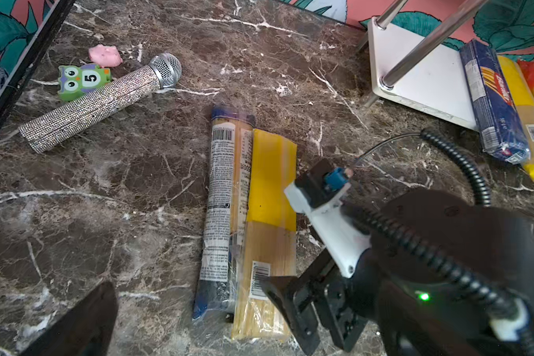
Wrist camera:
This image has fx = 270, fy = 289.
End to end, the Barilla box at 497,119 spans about 0.27 metres.
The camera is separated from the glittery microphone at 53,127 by 0.34 metres.
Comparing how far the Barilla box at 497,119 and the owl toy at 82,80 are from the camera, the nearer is the owl toy.
